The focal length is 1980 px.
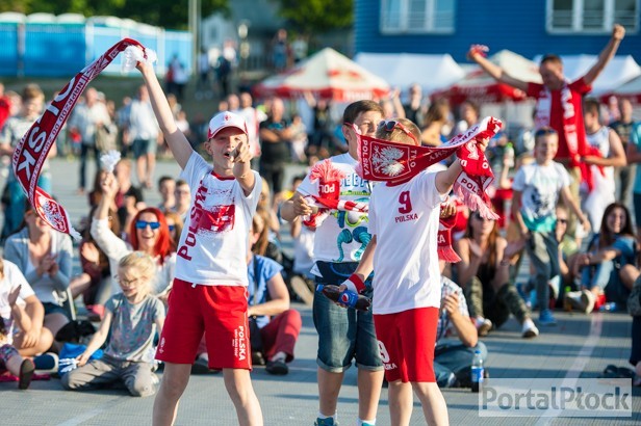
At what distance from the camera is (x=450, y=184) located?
9.39m

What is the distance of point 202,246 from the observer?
1013cm

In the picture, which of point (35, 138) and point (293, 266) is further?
point (293, 266)

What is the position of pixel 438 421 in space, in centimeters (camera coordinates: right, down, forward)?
(56, 98, 934)

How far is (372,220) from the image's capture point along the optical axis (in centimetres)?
1009

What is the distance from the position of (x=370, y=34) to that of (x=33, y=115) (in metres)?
43.7

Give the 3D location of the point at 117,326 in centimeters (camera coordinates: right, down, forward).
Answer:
(-141, 79, 1376)

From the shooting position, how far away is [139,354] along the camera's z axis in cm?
1364

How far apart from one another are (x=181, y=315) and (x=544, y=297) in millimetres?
8940

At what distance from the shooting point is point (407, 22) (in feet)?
216

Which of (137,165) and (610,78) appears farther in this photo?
(610,78)

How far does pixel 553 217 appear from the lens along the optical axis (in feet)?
61.5

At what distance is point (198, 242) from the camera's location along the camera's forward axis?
1015 cm

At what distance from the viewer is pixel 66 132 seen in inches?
2325

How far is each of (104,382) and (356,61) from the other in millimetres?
47417

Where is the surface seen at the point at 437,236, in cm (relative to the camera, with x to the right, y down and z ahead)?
(61, 12, 1031)

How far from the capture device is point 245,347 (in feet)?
33.1

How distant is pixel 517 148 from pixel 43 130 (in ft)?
87.4

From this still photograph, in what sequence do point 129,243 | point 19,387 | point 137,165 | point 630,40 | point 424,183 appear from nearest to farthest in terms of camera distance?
1. point 424,183
2. point 19,387
3. point 129,243
4. point 137,165
5. point 630,40

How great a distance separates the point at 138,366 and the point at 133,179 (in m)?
30.5

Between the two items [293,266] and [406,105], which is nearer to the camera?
[293,266]

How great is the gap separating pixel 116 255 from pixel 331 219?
5543 mm

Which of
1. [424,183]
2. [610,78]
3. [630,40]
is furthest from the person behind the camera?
[630,40]
